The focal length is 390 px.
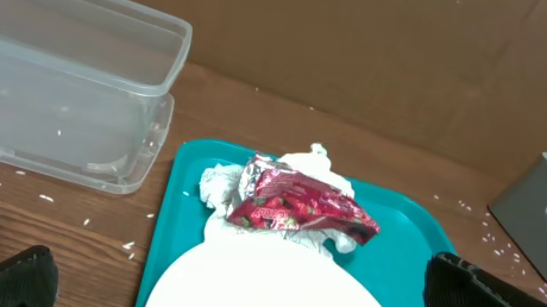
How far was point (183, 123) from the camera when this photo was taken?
449mm

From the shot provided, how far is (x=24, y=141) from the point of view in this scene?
30.8cm

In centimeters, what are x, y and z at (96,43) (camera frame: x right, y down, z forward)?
(-19.5, -12.1, 40.6)

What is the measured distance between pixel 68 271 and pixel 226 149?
200 millimetres

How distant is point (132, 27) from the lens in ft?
1.30

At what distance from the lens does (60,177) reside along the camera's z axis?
307 mm

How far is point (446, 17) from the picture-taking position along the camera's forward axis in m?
0.55

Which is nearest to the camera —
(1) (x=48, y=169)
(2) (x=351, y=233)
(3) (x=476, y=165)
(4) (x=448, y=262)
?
(4) (x=448, y=262)

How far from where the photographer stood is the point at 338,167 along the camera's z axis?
50.8 cm

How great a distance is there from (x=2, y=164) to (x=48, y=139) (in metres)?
0.04

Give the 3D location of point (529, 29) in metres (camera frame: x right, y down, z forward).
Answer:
(0.361, -0.176, 0.560)

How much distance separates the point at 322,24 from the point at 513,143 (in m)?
0.38

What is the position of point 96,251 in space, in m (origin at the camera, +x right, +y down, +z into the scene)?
(-0.126, 0.070, 0.271)

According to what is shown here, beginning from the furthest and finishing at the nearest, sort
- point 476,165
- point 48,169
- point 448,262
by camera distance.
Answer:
1. point 476,165
2. point 48,169
3. point 448,262

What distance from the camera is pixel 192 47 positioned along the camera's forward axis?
1.925 ft

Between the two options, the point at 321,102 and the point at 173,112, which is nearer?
the point at 173,112

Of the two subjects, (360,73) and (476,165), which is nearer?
(360,73)

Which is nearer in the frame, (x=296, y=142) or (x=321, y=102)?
(x=296, y=142)

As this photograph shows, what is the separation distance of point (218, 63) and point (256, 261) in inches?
14.97

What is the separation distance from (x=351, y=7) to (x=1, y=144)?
0.46 meters

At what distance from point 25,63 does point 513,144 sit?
2.296ft

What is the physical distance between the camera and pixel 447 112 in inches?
25.00

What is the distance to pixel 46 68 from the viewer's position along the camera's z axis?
0.835 feet
